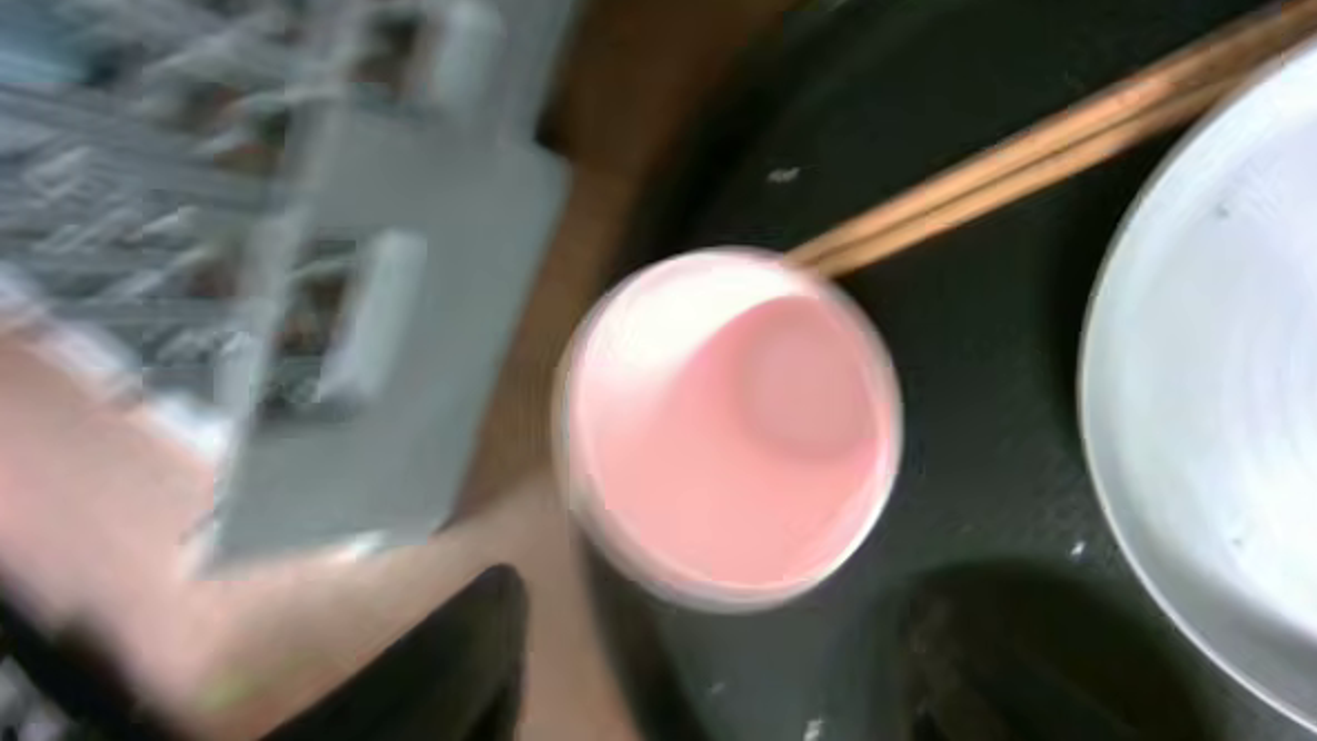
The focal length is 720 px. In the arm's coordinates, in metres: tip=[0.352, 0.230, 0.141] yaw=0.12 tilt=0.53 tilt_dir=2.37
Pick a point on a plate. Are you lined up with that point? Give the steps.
Plate: pixel (1269, 388)
Spot straight below the gripper: (866, 438)
Gap right in the image ~ 0.107 m
Gap up in the image ~ 0.020 m
Image right, in the arm's axes = (cos(yaw), sin(yaw)) = (cos(0.12), sin(0.12)) = (0.993, 0.120)
Image up, in the arm's axes = (-sin(yaw), cos(yaw)) = (-0.120, 0.993)
Move = gap right * image right + gap up * image up = 0.107 * (0.993, 0.120) + 0.020 * (-0.120, 0.993) = (0.104, 0.033) m
Target = tip + move = (0.352, 0.230) + (0.104, 0.033) = (0.456, 0.263) m
Length of the move = sqrt(0.104**2 + 0.033**2) = 0.109 m
Lined up (within 0.02 m)? 0.109 >= 0.02, so no
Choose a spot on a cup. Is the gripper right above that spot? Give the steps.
Cup: pixel (733, 428)
Spot straight below the gripper: (866, 438)
Gap right in the image ~ -0.031 m
Gap up in the image ~ 0.007 m
Image right, in the arm's axes = (cos(yaw), sin(yaw)) = (cos(0.12), sin(0.12)) = (0.993, 0.120)
Image up, in the arm's axes = (-sin(yaw), cos(yaw)) = (-0.120, 0.993)
Move = gap right * image right + gap up * image up = -0.031 * (0.993, 0.120) + 0.007 * (-0.120, 0.993) = (-0.032, 0.003) m
Target = tip + move = (0.352, 0.230) + (-0.032, 0.003) = (0.320, 0.233) m
Length of the move = sqrt((-0.032)**2 + 0.003**2) = 0.032 m
Lined up (within 0.02 m)? 0.032 >= 0.02, so no
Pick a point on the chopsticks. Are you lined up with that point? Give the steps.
Chopsticks: pixel (1068, 127)
Spot straight below the gripper: (866, 438)
Gap right in the image ~ 0.058 m
Gap up in the image ~ 0.094 m
Image right, in the arm's axes = (cos(yaw), sin(yaw)) = (cos(0.12), sin(0.12)) = (0.993, 0.120)
Image up, in the arm's axes = (-sin(yaw), cos(yaw)) = (-0.120, 0.993)
Move = gap right * image right + gap up * image up = 0.058 * (0.993, 0.120) + 0.094 * (-0.120, 0.993) = (0.046, 0.100) m
Target = tip + move = (0.352, 0.230) + (0.046, 0.100) = (0.398, 0.330) m
Length of the move = sqrt(0.046**2 + 0.100**2) = 0.110 m
Lined up (within 0.02 m)? 0.110 >= 0.02, so no
